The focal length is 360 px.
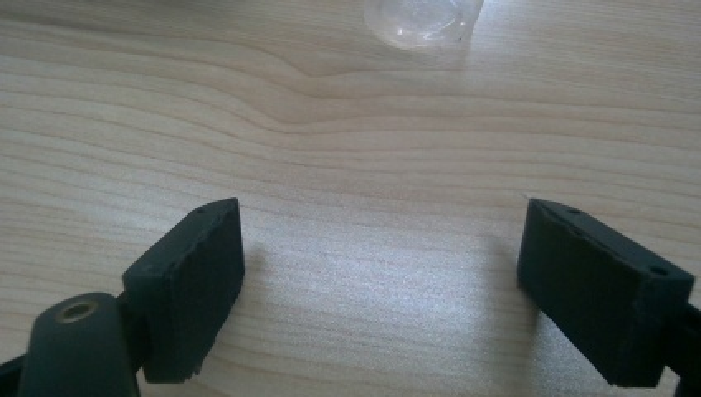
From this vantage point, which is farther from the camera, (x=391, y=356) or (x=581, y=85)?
(x=581, y=85)

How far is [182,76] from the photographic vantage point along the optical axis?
14.1cm

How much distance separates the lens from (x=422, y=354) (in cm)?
9.3

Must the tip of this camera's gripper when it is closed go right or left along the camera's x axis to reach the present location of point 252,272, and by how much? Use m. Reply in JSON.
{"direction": "left", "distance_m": 0.037}

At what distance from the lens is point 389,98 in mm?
135

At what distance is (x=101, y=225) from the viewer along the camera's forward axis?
11.1 cm

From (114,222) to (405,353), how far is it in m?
0.095

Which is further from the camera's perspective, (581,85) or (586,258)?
(581,85)

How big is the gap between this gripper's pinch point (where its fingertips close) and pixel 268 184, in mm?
37

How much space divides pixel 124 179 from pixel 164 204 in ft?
0.060

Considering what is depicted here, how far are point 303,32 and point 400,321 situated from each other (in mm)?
124

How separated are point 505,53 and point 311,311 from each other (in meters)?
0.126

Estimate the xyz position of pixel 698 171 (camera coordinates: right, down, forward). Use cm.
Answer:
(11.6, -0.9, 11.9)

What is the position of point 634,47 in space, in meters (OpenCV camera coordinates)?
(0.118, -0.062, 0.148)

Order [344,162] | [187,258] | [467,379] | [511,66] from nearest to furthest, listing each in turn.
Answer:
[187,258] → [467,379] → [344,162] → [511,66]

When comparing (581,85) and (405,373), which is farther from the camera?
(581,85)

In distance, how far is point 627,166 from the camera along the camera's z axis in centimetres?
12.0

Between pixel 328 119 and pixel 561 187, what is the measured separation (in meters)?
0.082

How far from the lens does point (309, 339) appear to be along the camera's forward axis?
0.095 meters

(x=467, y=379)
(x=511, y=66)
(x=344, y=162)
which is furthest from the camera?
(x=511, y=66)

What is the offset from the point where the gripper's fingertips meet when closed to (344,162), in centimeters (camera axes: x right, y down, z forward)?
(-1.1, -1.8, 0.9)

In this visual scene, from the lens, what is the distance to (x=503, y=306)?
0.323ft

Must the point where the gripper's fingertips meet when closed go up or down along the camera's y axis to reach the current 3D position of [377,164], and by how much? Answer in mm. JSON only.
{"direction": "up", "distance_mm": 18}

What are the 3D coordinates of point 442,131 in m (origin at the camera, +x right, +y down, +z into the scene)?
(0.033, -0.024, 0.127)

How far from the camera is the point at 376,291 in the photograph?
0.330 ft

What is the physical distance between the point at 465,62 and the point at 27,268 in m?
0.165

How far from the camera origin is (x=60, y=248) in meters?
0.107
